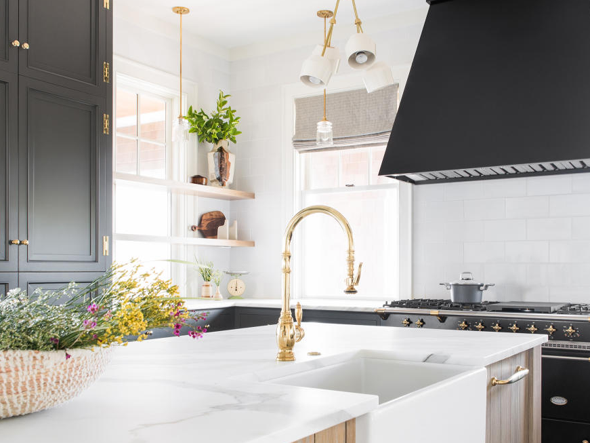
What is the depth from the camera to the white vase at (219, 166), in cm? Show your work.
Edges: (222, 140), (221, 186)
Actual size across the view ≈ 35.3 cm
Apparent size = √((222 − 221)² + (186 − 140)²) = 46 px
Focal length ≈ 670 px
Distance = focal length × actual size ÷ apparent size = 670 × 35.3 ÷ 46 = 514.2 cm
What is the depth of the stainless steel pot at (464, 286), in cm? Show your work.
Edges: (440, 285), (494, 285)
Actual size across the view ≈ 32.2 cm
Apparent size = 494 − 440 = 54 px
Distance = focal length × actual size ÷ apparent size = 670 × 32.2 ÷ 54 = 399.5 cm
